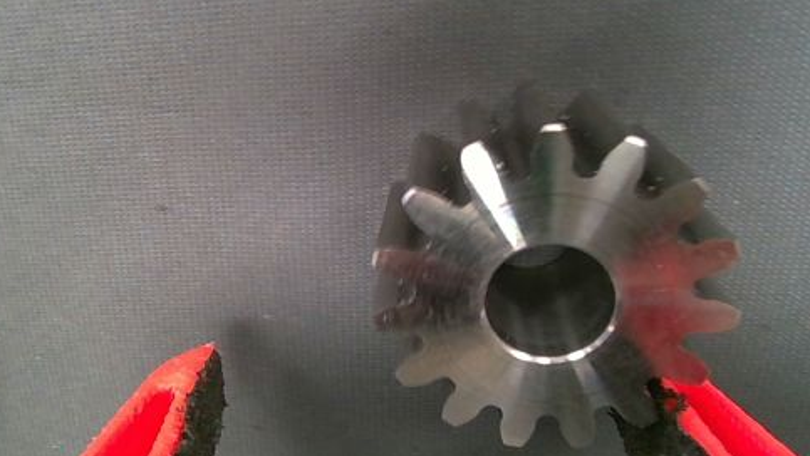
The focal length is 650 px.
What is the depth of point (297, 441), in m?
0.116
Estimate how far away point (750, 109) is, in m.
0.085
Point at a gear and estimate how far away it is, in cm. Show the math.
Position in the image: (584, 272)
Edges: (383, 283), (695, 283)
Size in the image = 695 − 383 = 312 px
Actual size ≈ 4.4 cm
Depth = focal length × actual size / size in the image = 650 × 4.4 / 312 = 9.2 cm
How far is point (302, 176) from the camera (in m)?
0.098
